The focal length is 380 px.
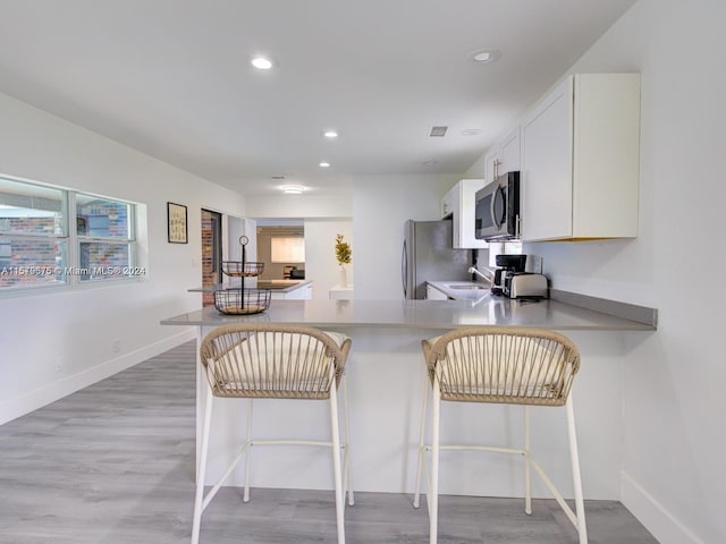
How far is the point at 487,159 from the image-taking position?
10.0ft

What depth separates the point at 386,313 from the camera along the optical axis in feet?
6.08

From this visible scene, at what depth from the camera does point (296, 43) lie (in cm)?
201

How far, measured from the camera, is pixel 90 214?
3676 millimetres

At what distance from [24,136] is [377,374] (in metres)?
3.16

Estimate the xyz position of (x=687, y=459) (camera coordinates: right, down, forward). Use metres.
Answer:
(1.23, 0.71, 1.45)

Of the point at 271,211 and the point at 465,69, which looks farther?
the point at 271,211

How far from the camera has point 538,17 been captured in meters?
1.80

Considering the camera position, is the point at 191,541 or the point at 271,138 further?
the point at 271,138

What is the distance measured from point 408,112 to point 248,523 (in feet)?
9.21

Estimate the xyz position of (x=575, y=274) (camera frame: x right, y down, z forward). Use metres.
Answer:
(1.25, 0.02, 2.24)

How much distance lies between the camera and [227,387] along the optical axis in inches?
58.2

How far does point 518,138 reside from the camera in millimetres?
2303

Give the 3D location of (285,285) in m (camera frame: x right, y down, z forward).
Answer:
(-0.93, 0.16, 4.57)

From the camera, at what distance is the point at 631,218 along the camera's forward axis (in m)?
1.69

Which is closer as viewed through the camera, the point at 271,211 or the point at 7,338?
the point at 7,338

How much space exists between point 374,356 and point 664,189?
1.42 m

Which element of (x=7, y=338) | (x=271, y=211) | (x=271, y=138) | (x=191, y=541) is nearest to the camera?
(x=191, y=541)

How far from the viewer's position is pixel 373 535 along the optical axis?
1638 millimetres

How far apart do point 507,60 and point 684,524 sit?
2335 mm

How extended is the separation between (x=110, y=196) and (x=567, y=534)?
4404 mm

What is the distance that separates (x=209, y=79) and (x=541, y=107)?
1.96 meters

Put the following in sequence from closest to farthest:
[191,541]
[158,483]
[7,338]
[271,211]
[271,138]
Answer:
[191,541]
[158,483]
[7,338]
[271,138]
[271,211]
